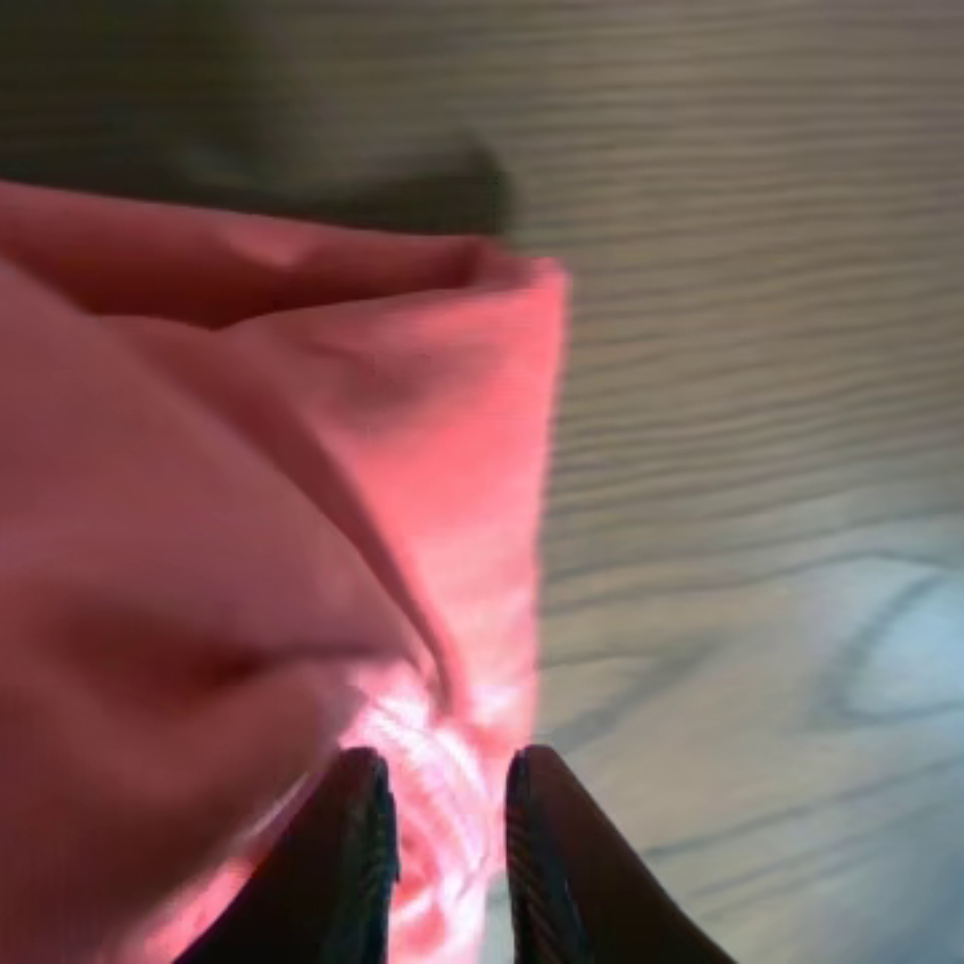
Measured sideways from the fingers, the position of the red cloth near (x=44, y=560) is 2.4 in to the left.
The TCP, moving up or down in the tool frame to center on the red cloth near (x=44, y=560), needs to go 0.2 in up.
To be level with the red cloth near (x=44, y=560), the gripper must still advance 1.6 in.
